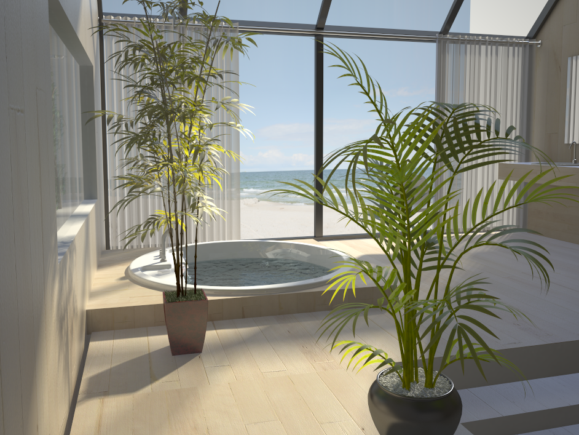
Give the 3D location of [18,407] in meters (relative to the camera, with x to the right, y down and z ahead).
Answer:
(-0.61, 0.42, 1.24)

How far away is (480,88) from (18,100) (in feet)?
17.5

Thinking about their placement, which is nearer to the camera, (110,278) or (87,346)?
(87,346)

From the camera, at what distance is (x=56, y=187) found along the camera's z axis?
7.32 ft

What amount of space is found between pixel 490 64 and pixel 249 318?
4112 mm

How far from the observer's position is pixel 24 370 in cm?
130

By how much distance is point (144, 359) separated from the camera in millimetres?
2583

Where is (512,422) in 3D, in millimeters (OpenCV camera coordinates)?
(971, 888, 2429)

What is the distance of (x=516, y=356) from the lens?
8.94ft

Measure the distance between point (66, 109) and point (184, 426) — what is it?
160cm

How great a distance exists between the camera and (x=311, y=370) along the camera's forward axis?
2.46 meters

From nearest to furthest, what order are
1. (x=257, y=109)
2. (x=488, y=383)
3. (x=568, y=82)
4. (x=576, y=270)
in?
(x=488, y=383)
(x=576, y=270)
(x=568, y=82)
(x=257, y=109)

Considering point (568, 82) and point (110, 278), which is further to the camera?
point (568, 82)

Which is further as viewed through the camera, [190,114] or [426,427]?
[190,114]

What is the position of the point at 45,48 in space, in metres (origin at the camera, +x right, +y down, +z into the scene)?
(-0.78, -0.54, 1.70)

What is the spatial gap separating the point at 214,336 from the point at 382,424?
1316 mm

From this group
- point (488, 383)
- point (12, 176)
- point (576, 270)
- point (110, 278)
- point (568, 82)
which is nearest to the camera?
point (12, 176)

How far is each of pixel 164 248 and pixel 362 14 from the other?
13339 millimetres

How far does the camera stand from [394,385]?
1785 mm

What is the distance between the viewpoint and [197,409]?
2.11 meters

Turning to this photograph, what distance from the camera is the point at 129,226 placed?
16.2 ft

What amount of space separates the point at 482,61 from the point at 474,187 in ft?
4.38

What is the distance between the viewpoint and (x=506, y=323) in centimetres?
307
